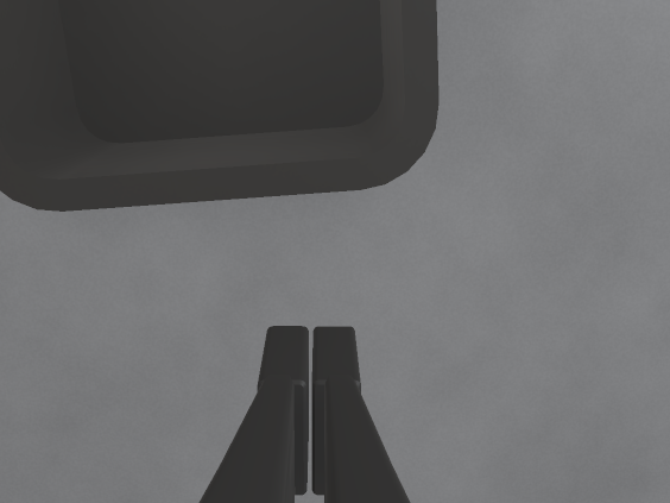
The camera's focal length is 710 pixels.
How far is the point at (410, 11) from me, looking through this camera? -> around 13 cm
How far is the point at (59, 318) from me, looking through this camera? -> around 19 cm
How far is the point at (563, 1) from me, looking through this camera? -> around 17 cm
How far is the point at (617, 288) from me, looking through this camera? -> around 20 cm
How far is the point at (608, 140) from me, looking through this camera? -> around 18 cm
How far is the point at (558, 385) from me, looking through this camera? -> around 20 cm
